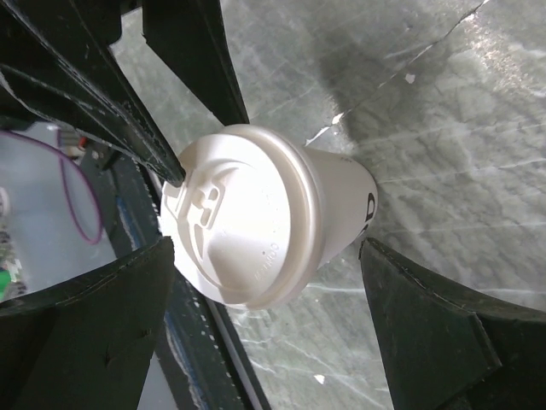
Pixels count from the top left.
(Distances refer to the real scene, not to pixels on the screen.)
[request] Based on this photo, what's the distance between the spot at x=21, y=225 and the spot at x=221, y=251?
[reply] 70.1 cm
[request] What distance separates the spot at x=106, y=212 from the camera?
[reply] 45.1 cm
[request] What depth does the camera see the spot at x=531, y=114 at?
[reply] 18.1 cm
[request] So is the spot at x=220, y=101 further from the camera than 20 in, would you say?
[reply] No
